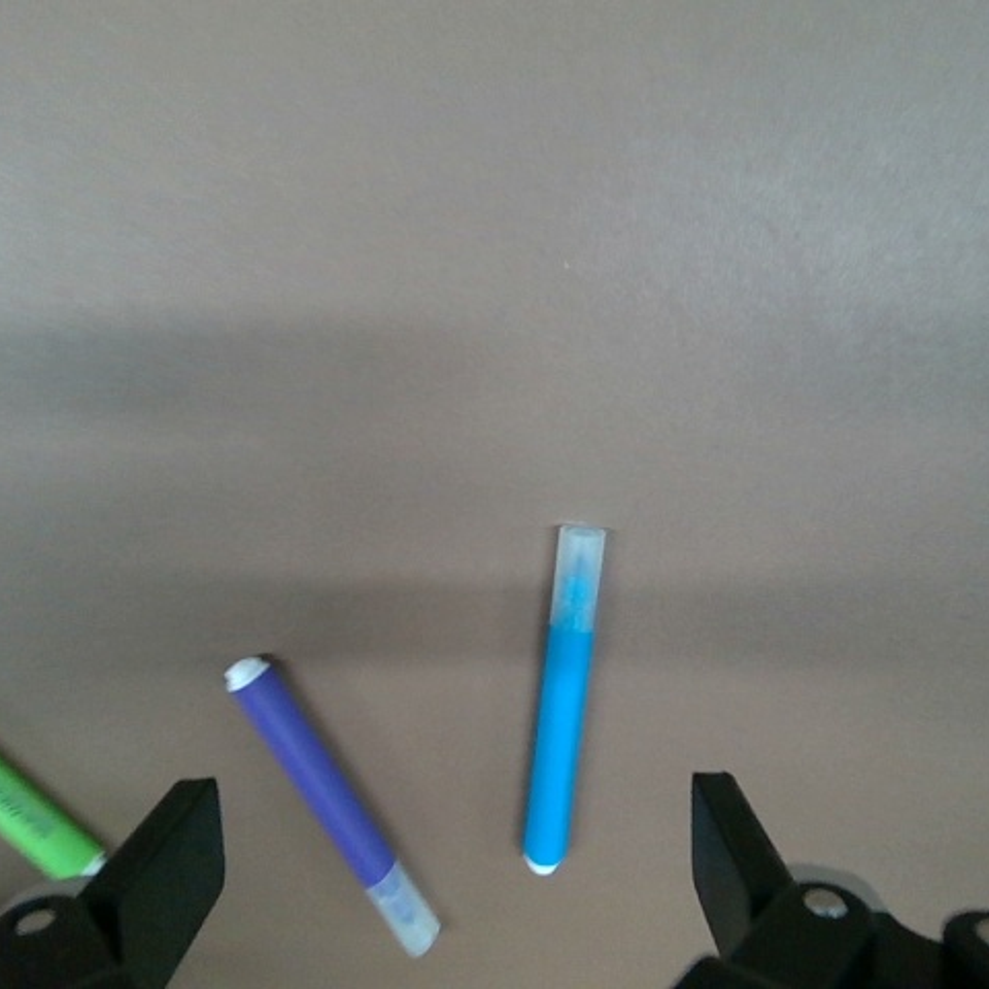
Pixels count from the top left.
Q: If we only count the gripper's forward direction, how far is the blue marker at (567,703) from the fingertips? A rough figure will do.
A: 11 cm
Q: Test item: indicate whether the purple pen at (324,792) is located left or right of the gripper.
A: left
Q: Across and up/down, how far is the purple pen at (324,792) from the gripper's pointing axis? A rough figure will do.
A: left: 5 cm, down: 6 cm
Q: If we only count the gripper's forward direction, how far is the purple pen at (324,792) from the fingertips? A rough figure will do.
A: 12 cm
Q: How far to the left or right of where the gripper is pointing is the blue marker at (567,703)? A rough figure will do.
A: right: 3 cm
